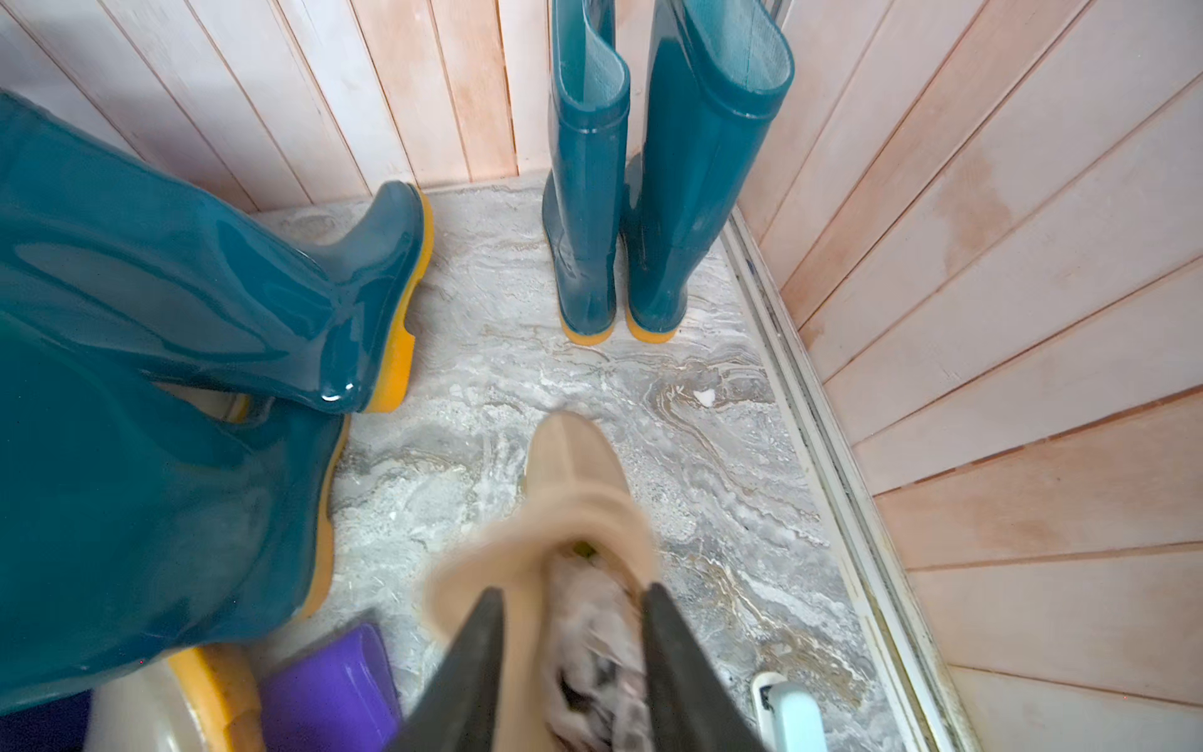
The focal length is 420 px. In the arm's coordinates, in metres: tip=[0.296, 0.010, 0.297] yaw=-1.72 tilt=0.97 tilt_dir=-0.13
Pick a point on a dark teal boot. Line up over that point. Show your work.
Dark teal boot: at (135, 267)
Where the gripper would land: (589, 617)
Offset right in the image ≈ -0.298 m
Offset up in the image ≈ 0.186 m
Image right, in the arm's axes = (cos(yaw), sin(yaw)) = (cos(-1.72), sin(-1.72)) = (-0.149, -0.989)
Image up, in the arm's axes = (-sin(yaw), cos(yaw)) = (0.989, -0.149)
Move = offset right × image right + offset up × image up = -0.298 × (-0.149, -0.989) + 0.186 × (0.989, -0.149) = (0.228, 0.267) m
New position = tip + move = (0.296, 0.010) + (0.228, 0.267) = (0.524, 0.277) m
Distance to move = √(0.228² + 0.267²) = 0.351 m
Lined up before the move (within 0.02 m)? 0.351 ≥ 0.02, so no
